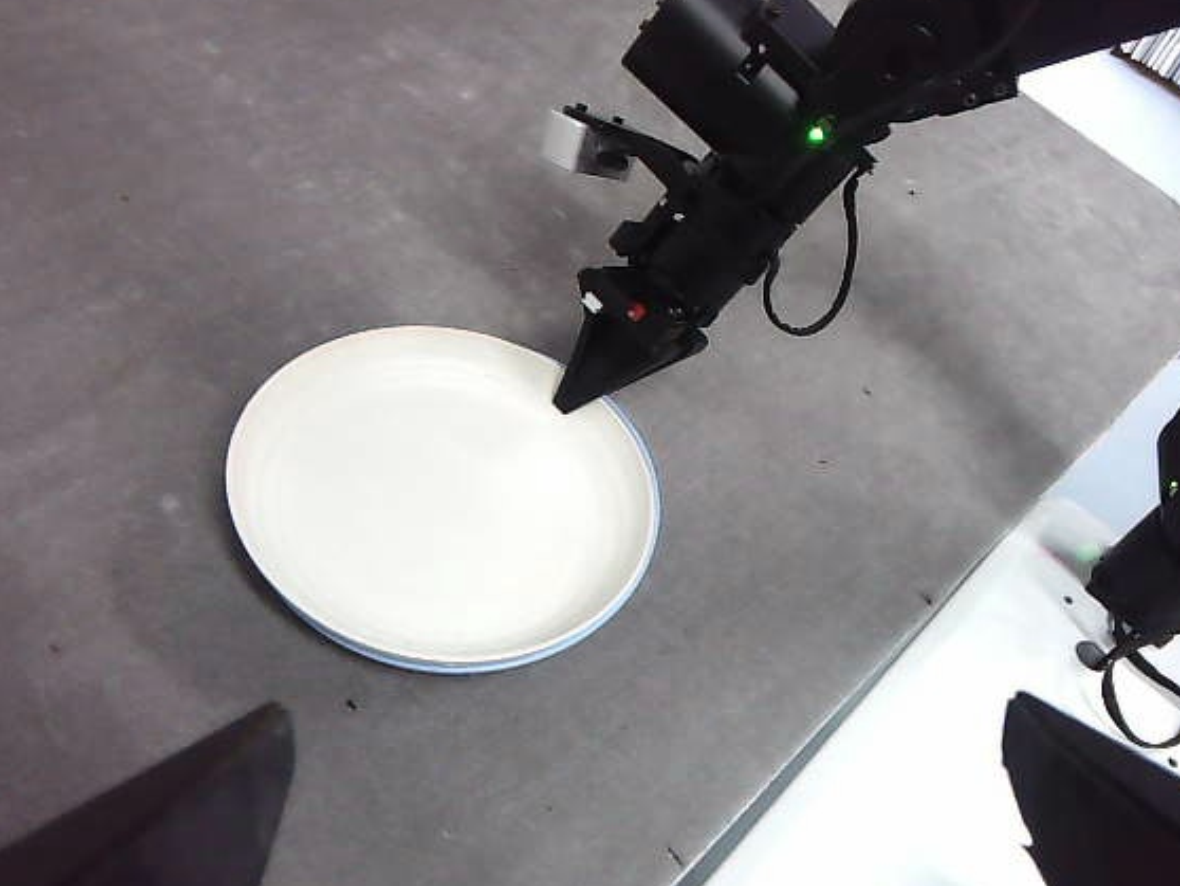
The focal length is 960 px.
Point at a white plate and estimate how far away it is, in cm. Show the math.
Location: (455, 525)
Edges: (226, 469), (657, 530)
Span in pixels = sqrt((657 - 226)^2 + (530 - 469)^2) = 435 px
Real span: about 21.6 cm
Distance from the camera = focal length * real span / span in pixels = 960 * 21.6 / 435 = 47.7 cm
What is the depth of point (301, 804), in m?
0.398
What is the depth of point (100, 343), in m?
0.508
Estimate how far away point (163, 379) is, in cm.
50.5
